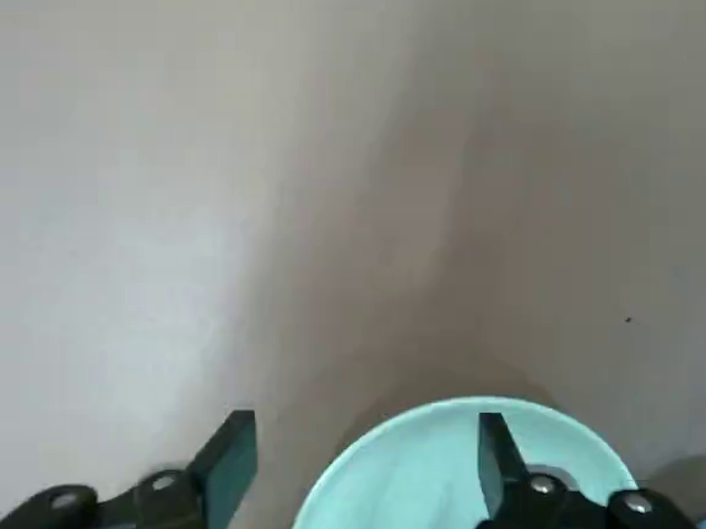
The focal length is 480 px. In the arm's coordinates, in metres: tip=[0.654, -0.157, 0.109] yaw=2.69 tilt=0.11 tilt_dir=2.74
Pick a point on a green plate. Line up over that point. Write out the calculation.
Green plate: pixel (405, 492)
Spot straight below the gripper: (361, 339)
Error right in the picture ≈ 0.024 m
Error up in the picture ≈ -0.091 m
Picture right, in the arm's axes = (cos(yaw), sin(yaw)) = (cos(2.69), sin(2.69)) = (-0.900, 0.436)
Picture up, in the arm's axes = (-sin(yaw), cos(yaw)) = (-0.436, -0.900)
Move = error right × picture right + error up × picture up = 0.024 × (-0.900, 0.436) + (-0.091) × (-0.436, -0.900) = (0.018, 0.092) m
Goal = tip + move = (0.654, -0.157) + (0.018, 0.092) = (0.672, -0.065) m
Distance to move = √(0.018² + 0.092²) = 0.094 m
Lined up before moving (within 0.02 m)? 0.094 ≥ 0.02, so no
